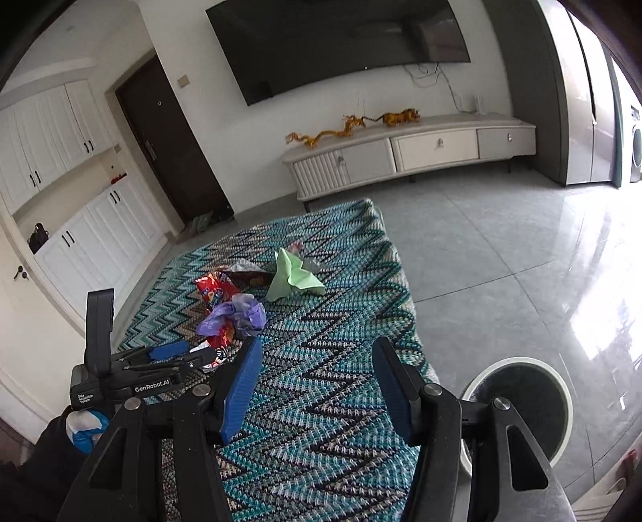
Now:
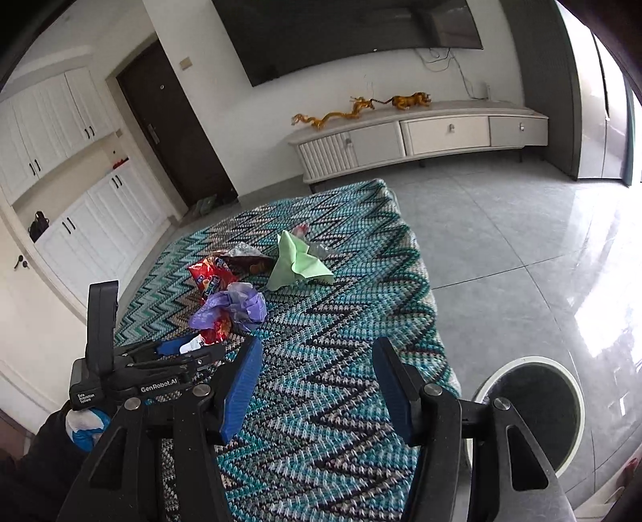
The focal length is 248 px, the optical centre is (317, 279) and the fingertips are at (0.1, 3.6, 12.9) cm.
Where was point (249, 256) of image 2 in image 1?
[249, 271]
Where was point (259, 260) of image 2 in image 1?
[259, 274]
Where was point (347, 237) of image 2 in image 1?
[337, 253]
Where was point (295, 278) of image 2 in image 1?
[291, 290]
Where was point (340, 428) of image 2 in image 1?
[332, 416]
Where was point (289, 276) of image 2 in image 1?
[286, 288]
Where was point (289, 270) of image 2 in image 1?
[286, 283]
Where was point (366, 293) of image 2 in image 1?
[353, 302]
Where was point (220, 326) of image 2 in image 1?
[225, 333]
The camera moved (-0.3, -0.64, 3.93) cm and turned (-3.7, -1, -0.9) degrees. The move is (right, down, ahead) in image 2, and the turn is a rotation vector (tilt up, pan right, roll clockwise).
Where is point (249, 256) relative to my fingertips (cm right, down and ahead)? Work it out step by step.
Same point in image 1: (249, 271)
Lens distortion: small
Corrected for the turn = (249, 271) rotated by (3.7, 1, 0.9) degrees = (254, 254)
Shift in x = 254 - 249 = 5 px, too small to triangulate
Estimated depth ≈ 33.6 cm
Right of the camera ≈ -9.5 cm
Down from the camera ≈ -3.2 cm
Offset = (right, down, depth) - fingertips = (-9.5, -3.2, 33.6) - (0.1, 3.6, 12.9) = (-9.6, -6.8, 20.7) cm
If I closed now, would that point be between the fingertips? no
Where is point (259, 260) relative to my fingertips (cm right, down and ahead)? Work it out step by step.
Same point in image 1: (259, 274)
Lens distortion: small
Corrected for the turn = (259, 274) rotated by (3.7, 1, 0.9) degrees = (264, 257)
Shift in x = 264 - 259 = 5 px, too small to triangulate
Estimated depth ≈ 33.1 cm
Right of the camera = (x - centre x) · depth / focal length = (259 - 317) · 33.1 / 248 = -7.7 cm
Down from the camera = (y - centre y) · depth / focal length = (260 - 279) · 33.1 / 248 = -2.5 cm
Offset = (right, down, depth) - fingertips = (-7.7, -2.5, 33.1) - (0.1, 3.6, 12.9) = (-7.8, -6.1, 20.2) cm
If I closed now, would that point be between the fingertips? no
